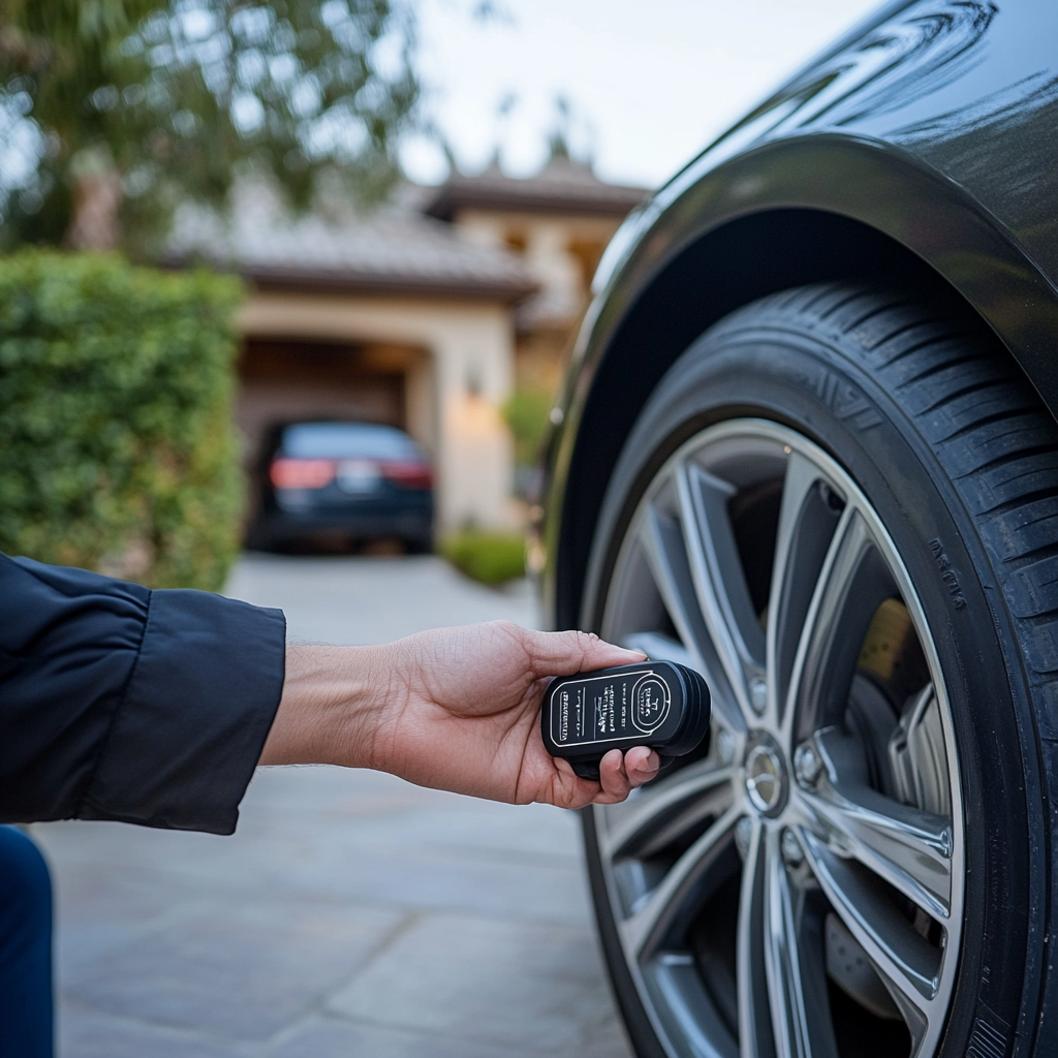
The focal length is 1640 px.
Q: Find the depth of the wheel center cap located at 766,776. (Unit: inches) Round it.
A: About 43 inches
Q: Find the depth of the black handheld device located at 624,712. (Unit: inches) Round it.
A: About 41 inches
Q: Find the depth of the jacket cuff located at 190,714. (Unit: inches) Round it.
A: About 38 inches
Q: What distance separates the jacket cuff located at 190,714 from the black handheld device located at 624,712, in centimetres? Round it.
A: About 28 centimetres
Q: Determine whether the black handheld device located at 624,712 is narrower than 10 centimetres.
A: Yes
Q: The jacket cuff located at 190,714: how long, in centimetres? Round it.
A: About 14 centimetres
